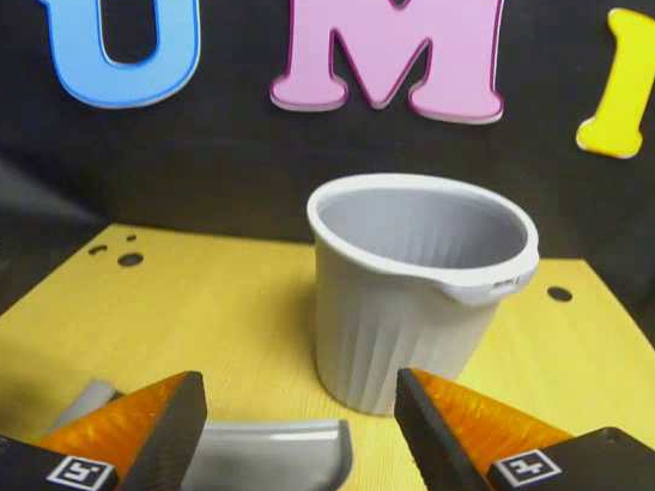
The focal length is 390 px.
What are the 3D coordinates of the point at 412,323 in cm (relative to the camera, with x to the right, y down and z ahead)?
(6.7, 7.0, 29.1)

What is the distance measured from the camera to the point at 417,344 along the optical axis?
0.306 m

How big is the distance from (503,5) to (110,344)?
0.791m

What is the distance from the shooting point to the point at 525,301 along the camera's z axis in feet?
1.926

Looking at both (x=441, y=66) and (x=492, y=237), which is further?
(x=441, y=66)

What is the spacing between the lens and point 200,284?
63.0 centimetres

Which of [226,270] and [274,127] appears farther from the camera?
[226,270]

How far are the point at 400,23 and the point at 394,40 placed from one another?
0.099 ft

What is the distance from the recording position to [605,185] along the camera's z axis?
57.0 cm

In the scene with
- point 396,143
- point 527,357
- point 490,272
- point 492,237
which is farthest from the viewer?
point 396,143

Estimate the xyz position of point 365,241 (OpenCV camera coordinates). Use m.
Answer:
(0.045, -0.005, 0.449)

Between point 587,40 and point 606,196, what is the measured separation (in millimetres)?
327

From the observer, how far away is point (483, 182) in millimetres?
606

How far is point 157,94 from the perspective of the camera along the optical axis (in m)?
0.547

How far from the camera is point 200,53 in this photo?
50.1cm

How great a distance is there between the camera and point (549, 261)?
0.698m

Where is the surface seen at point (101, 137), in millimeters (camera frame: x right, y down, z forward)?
(-427, -228, 611)

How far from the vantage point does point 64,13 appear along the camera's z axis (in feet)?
1.428

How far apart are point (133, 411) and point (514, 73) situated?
2.018 feet

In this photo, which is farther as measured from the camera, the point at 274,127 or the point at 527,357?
the point at 274,127

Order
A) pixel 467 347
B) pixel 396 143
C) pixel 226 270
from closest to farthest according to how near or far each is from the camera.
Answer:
pixel 467 347 → pixel 396 143 → pixel 226 270

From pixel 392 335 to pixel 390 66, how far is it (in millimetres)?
419
